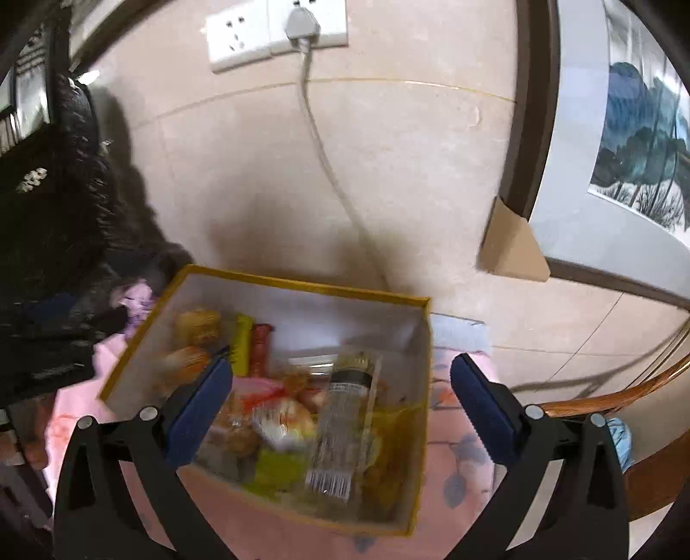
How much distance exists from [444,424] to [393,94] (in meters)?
0.374

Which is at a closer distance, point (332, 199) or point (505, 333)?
point (332, 199)

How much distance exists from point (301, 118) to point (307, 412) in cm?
31.0

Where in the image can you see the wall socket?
[276, 32]

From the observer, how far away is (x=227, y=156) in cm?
30.5

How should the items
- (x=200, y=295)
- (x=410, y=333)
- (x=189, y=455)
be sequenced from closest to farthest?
(x=189, y=455)
(x=410, y=333)
(x=200, y=295)

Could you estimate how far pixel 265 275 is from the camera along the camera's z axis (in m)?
0.448

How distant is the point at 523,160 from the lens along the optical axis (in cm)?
19.0

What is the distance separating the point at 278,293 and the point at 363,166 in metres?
0.180

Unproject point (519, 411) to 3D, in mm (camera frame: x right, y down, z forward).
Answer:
(59, 43, 66)

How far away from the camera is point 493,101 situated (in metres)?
0.187

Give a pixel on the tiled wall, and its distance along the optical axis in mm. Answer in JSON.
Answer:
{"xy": [388, 172], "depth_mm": 277}

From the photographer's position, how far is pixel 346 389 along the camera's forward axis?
0.756 feet

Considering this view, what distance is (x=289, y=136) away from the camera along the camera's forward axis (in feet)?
0.892

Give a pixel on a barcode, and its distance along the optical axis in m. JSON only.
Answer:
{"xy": [330, 483], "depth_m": 0.165}

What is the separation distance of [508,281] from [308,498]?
36.1cm

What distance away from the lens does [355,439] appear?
193 millimetres

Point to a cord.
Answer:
(327, 172)

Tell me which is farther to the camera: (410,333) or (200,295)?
(200,295)

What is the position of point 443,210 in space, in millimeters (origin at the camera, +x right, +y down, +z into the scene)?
(120, -84, 291)

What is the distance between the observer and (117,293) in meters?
0.442
